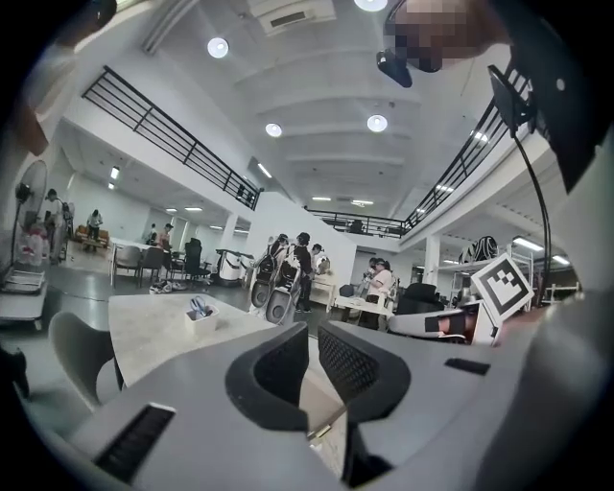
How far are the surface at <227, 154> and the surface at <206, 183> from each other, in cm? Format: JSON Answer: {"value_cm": 141.9}
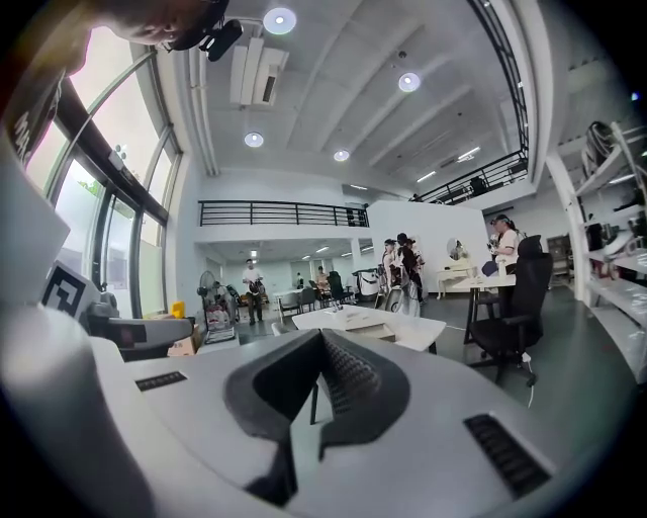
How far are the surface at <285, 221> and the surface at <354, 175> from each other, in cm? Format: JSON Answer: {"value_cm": 377.6}
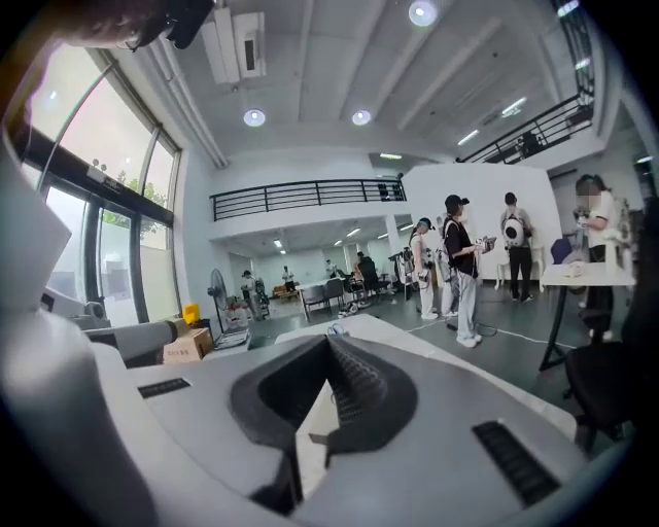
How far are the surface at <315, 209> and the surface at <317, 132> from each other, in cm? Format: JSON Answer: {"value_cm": 281.5}
